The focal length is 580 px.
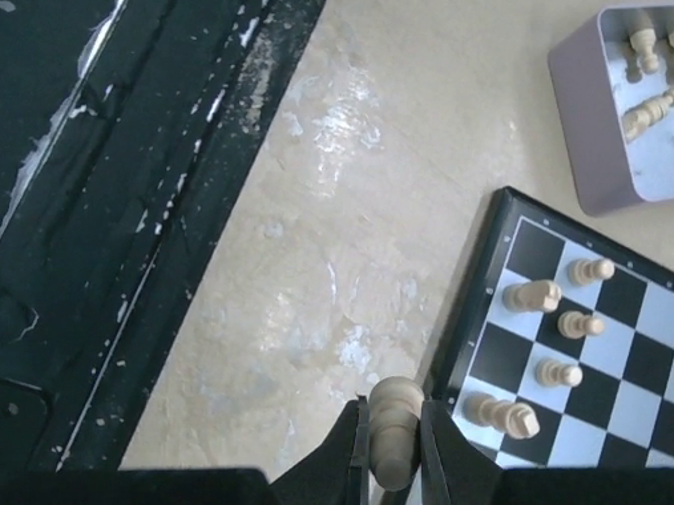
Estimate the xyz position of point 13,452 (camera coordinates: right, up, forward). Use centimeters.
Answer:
(-14.1, -8.8, 26.8)

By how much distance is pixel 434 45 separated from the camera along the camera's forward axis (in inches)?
13.51

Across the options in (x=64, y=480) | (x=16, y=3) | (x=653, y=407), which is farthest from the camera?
(x=653, y=407)

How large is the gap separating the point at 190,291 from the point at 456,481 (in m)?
0.235

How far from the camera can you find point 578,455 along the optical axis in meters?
0.312

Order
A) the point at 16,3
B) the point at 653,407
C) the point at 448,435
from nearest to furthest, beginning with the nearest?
1. the point at 448,435
2. the point at 16,3
3. the point at 653,407

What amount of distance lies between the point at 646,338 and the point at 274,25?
0.284 metres

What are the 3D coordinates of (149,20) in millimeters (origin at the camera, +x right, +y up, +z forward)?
(-94, 117, 306)

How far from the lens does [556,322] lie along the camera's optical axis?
32.0 centimetres

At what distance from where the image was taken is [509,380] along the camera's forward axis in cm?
30.9

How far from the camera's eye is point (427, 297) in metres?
0.323

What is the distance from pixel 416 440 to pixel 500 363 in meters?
0.191

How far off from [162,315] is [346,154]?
128mm

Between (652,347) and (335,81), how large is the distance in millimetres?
246

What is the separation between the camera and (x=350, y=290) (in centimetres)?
31.5

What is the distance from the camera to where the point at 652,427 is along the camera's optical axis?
0.324 meters

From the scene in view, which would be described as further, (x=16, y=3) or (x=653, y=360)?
(x=653, y=360)

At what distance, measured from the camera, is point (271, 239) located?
12.22 inches

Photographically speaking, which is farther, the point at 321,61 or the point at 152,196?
the point at 321,61

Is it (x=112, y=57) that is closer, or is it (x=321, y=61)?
(x=112, y=57)

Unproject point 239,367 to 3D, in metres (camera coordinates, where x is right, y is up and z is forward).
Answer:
(-0.048, -0.058, 0.299)

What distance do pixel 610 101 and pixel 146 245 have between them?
0.258 metres

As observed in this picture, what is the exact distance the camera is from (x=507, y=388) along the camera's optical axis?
1.012 ft
